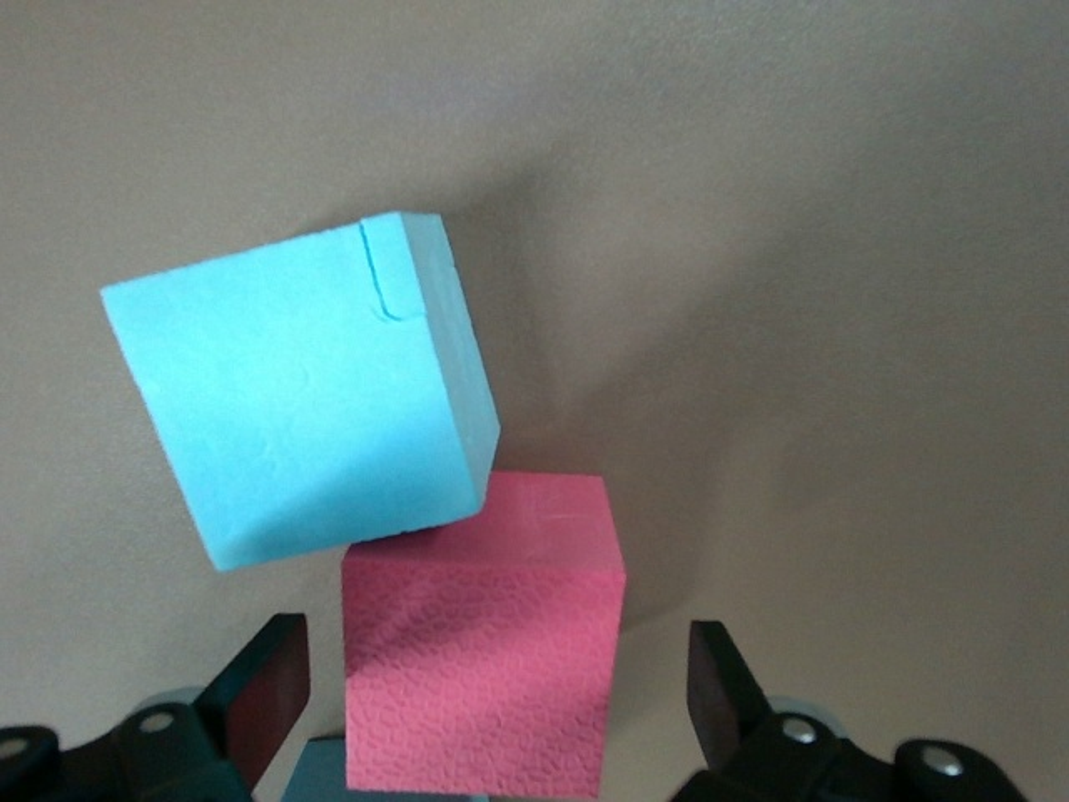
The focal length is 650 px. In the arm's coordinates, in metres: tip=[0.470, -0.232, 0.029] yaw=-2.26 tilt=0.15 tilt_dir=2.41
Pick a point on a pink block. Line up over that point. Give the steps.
Pink block: pixel (481, 637)
Where the gripper would land: (499, 653)
Gap right in the image: about -0.002 m
Gap up in the image: about 0.019 m
Image right, in the arm's axes = (cos(yaw), sin(yaw)) = (cos(-2.26), sin(-2.26)) = (-0.636, -0.772)
Image up, in the arm's axes = (-sin(yaw), cos(yaw)) = (0.772, -0.636)
Move = gap right * image right + gap up * image up = -0.002 * (-0.636, -0.772) + 0.019 * (0.772, -0.636) = (0.016, -0.011) m
Goal = tip + move = (0.470, -0.232) + (0.016, -0.011) = (0.486, -0.243) m
Length of the move = sqrt(0.016^2 + (-0.011)^2) = 0.019 m
Lined up already (within 0.02 m)? 0.019 < 0.02, so yes
